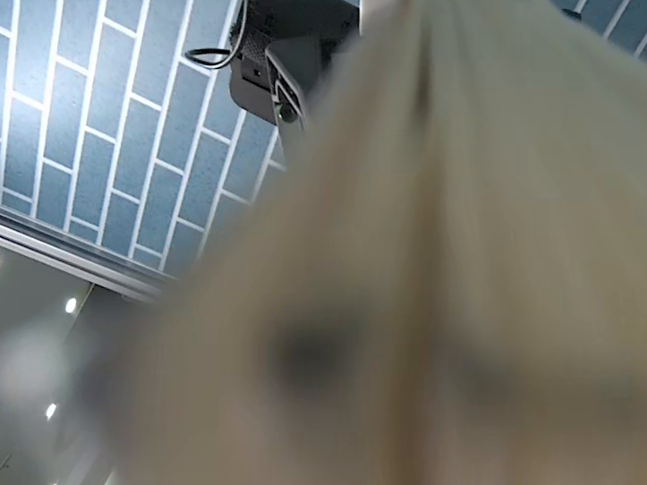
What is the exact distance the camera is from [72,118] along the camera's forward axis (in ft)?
2.567

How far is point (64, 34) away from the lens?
737mm

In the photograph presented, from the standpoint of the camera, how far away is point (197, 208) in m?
0.810

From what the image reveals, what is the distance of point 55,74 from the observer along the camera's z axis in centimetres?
76.1

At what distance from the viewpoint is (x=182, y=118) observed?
29.80 inches

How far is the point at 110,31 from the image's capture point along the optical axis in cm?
72.6
